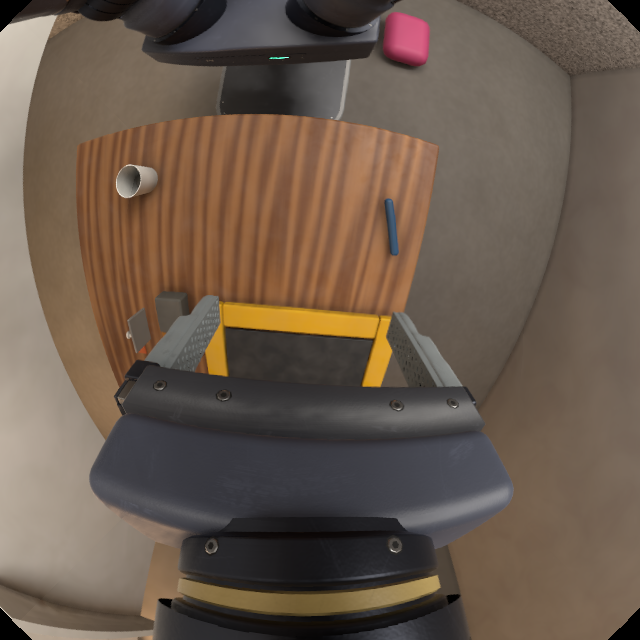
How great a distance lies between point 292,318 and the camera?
21.93 inches

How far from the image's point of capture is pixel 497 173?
1.022 metres

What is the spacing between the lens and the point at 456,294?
1.369 metres

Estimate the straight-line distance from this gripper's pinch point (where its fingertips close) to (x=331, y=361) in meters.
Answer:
0.466

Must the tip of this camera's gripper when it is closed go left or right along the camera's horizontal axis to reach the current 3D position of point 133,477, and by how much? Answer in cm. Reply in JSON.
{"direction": "left", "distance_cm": 3.1}

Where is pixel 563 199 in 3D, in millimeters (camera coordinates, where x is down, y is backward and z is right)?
(-808, -1051, 1634)

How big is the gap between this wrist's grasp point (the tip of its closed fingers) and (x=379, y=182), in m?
0.408

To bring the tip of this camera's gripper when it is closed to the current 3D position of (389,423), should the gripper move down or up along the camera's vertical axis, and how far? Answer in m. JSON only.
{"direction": "down", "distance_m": 0.030}

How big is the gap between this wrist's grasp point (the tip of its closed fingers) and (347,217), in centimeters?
37.9

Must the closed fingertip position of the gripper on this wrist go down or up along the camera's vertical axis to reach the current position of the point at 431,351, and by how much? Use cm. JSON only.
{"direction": "down", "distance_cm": 1.8}

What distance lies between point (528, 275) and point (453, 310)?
2.101ft

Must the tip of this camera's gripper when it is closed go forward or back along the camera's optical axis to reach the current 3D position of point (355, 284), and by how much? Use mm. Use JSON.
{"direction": "forward", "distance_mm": 386}

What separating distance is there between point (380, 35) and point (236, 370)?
157.9cm

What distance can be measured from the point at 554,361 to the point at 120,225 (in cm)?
217.5

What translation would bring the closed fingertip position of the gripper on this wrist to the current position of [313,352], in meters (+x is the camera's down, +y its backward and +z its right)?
(0.078, -0.438, -0.006)

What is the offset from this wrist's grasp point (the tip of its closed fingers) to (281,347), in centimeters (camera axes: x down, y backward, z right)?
(6.5, -42.7, -8.0)

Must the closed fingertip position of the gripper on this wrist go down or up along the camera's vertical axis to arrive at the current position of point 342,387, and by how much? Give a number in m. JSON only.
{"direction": "down", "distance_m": 0.022}

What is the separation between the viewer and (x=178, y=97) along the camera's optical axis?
0.786 m

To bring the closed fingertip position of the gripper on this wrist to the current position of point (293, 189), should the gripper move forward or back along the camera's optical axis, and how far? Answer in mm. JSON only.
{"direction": "forward", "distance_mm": 285}

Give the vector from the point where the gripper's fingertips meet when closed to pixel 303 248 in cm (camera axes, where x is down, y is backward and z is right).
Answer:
(-14.2, -34.3, -2.4)
